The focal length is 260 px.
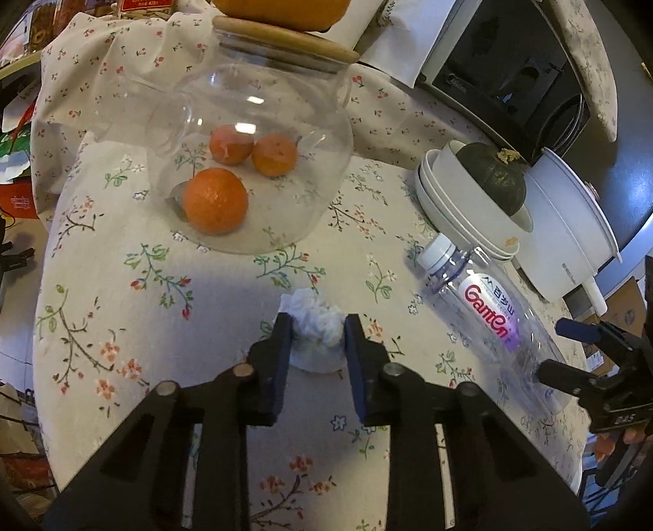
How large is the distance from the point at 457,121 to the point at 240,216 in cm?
34.5

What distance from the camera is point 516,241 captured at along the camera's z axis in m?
0.21

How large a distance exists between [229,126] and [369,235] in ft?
0.45

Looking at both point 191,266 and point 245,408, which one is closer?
point 245,408

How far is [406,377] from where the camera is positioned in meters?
0.07

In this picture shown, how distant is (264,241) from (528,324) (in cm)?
20.5

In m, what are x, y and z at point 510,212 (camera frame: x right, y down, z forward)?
(0.196, -0.054, 0.215)

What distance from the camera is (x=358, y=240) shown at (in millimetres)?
192

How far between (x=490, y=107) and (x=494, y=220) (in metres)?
0.20

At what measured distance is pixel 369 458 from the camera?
0.10 metres

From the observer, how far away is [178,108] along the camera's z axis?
8.2 centimetres

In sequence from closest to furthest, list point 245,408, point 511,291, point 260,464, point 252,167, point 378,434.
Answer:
1. point 245,408
2. point 260,464
3. point 378,434
4. point 511,291
5. point 252,167

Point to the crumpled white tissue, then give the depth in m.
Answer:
(318, 319), 0.113 m

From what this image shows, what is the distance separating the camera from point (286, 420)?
0.336ft

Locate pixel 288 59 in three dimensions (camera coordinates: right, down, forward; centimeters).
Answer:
(-1.6, -8.7, 8.1)

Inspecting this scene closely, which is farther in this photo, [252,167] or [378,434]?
[252,167]

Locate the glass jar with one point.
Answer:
(254, 163)

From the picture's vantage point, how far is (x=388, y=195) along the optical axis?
255 mm

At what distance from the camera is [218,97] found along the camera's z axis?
0.09 m
